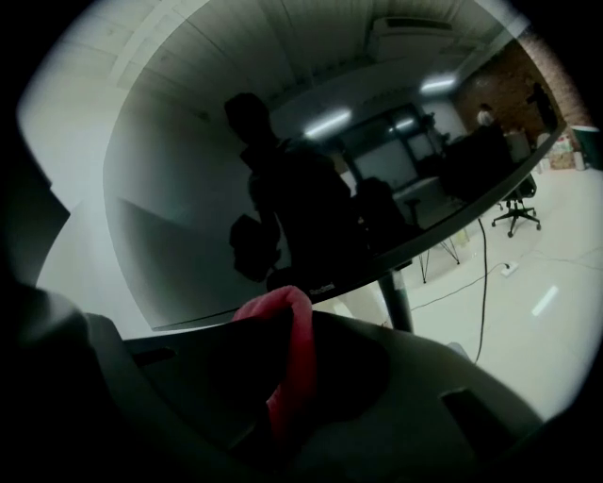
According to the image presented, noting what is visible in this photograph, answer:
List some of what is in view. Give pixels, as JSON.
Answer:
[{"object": "stand post", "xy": [396, 299]}, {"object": "red cloth", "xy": [293, 348]}]

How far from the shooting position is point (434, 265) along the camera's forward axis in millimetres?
1236

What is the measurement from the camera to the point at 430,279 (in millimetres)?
1144
